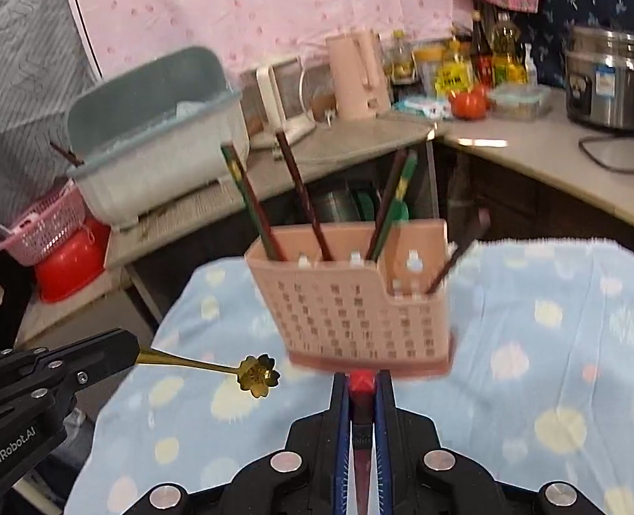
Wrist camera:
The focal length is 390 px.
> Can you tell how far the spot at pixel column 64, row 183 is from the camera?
90.6 cm
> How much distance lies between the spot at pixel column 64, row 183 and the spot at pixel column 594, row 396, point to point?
119.5 cm
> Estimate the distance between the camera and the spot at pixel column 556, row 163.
64.7 cm
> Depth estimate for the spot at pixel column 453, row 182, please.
104.4 cm
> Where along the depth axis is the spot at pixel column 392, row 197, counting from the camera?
33.8 cm
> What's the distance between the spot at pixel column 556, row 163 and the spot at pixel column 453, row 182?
40.6 cm
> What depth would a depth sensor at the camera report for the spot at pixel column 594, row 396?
28.6 cm
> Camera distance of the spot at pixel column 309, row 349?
41.8 cm
